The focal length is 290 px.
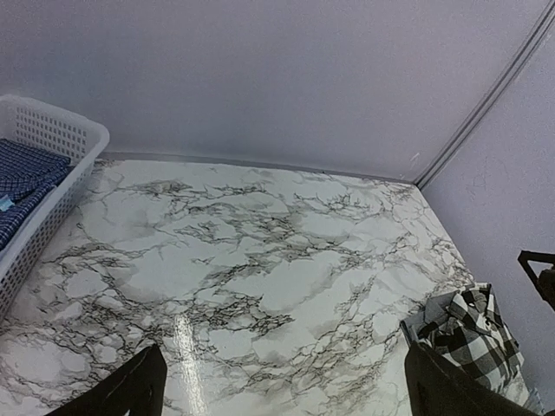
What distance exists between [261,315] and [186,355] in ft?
0.391

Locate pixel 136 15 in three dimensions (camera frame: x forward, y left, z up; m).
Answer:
(0.317, 0.210, 0.285)

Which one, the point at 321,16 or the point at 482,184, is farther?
the point at 482,184

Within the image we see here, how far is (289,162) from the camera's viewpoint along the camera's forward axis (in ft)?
2.163

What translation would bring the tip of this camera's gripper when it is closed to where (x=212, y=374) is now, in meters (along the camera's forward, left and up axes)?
(0.216, 0.085, -0.140)

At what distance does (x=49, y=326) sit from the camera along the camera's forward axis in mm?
257

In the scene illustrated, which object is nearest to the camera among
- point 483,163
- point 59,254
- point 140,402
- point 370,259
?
point 140,402

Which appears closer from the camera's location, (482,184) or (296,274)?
(296,274)

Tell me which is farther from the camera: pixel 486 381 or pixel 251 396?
pixel 486 381

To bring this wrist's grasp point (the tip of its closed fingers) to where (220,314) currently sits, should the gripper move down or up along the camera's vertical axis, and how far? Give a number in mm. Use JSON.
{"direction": "down", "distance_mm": 80}

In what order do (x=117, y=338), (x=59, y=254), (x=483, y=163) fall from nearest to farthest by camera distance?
(x=117, y=338) < (x=59, y=254) < (x=483, y=163)

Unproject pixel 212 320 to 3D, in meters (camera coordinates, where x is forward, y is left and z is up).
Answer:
(0.357, 0.091, -0.138)

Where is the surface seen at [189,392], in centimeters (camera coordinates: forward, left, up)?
(28.5, 10.8, -20.7)

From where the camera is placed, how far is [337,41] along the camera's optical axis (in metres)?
0.446

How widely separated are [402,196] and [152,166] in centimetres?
62.7

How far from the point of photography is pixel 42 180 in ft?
0.944

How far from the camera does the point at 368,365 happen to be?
0.392 meters

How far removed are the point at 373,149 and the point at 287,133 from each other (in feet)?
0.809

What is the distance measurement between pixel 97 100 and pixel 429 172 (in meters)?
0.897

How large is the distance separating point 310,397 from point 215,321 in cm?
16.2

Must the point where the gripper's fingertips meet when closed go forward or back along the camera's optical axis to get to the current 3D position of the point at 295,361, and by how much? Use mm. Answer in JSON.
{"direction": "forward", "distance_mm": 267}

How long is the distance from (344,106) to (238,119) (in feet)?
0.728

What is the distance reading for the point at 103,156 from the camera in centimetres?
45.6

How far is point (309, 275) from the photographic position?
18.35 inches

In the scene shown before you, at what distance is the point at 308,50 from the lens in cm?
44.9

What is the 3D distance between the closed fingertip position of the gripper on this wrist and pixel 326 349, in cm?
33.3

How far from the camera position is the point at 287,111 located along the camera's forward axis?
543mm
